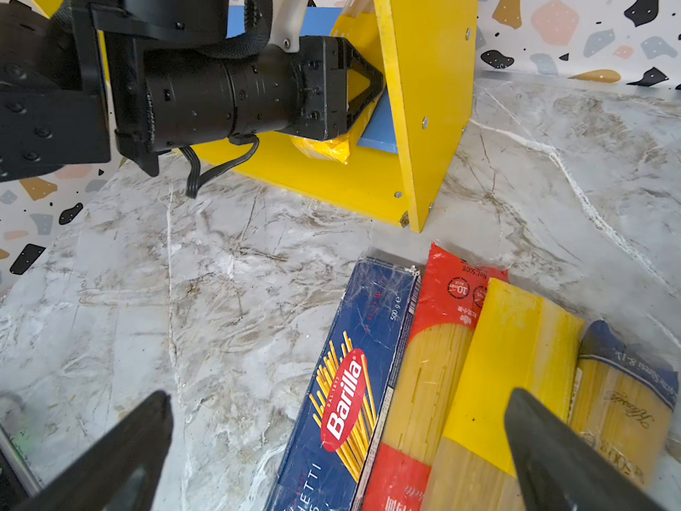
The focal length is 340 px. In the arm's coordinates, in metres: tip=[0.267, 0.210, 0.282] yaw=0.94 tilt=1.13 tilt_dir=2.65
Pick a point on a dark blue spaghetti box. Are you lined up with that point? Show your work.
Dark blue spaghetti box: at (324, 467)
Going straight down, the gripper lands at: (418, 457)
Offset right in the image ≈ -0.079 m
Offset up in the image ≈ -0.005 m
Image right, in the arm's axes = (cos(yaw), sin(yaw)) = (cos(0.94), sin(0.94)) = (0.590, 0.808)
Image up, in the arm's axes = (-sin(yaw), cos(yaw)) = (-0.808, 0.590)
Move = offset right × image right + offset up × image up = -0.079 × (0.590, 0.808) + (-0.005) × (-0.808, 0.590) = (-0.043, -0.067) m
New position = tip + move = (0.267, 0.210) + (-0.043, -0.067) = (0.224, 0.143) m
Length of the move = √((-0.043)² + (-0.067)²) = 0.080 m
Lined up (within 0.02 m)? 0.080 ≥ 0.02, so no
